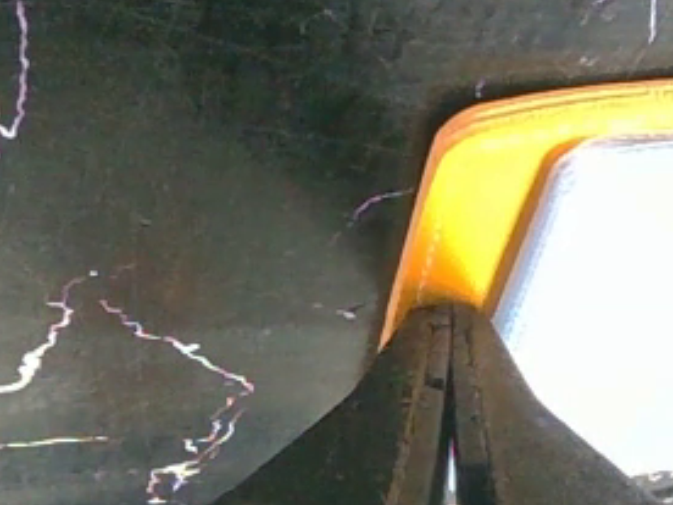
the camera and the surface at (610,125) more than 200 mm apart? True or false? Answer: false
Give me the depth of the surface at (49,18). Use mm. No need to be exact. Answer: 90
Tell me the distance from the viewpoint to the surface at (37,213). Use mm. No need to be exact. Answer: 112
